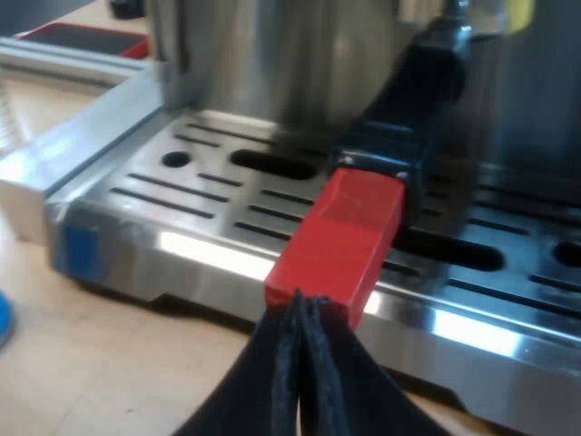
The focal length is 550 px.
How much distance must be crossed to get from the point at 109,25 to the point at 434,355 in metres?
0.622

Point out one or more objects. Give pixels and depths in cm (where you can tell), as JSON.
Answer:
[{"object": "red block", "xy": [339, 240]}, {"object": "slotted drip tray", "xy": [182, 195], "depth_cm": 31.1}]

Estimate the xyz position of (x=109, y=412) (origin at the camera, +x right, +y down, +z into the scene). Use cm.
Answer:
(-9.1, 8.9, 26.8)

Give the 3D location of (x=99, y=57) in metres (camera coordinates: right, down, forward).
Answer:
(-0.198, -0.170, 0.558)

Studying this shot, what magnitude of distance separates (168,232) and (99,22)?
0.526 metres

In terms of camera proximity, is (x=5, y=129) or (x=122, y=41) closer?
(x=5, y=129)

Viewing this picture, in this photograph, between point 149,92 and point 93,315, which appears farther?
point 149,92

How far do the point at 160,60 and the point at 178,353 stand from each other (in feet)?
0.598

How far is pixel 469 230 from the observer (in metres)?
0.281

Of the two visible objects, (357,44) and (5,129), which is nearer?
(357,44)

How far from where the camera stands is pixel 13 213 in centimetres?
35.2

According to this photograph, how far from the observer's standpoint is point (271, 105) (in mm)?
349

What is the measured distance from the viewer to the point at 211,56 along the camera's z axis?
13.41 inches

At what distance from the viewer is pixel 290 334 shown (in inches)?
3.76

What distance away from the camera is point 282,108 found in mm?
346

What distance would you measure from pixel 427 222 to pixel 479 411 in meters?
0.098

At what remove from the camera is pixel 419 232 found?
0.928ft

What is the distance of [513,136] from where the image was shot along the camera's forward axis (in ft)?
0.994
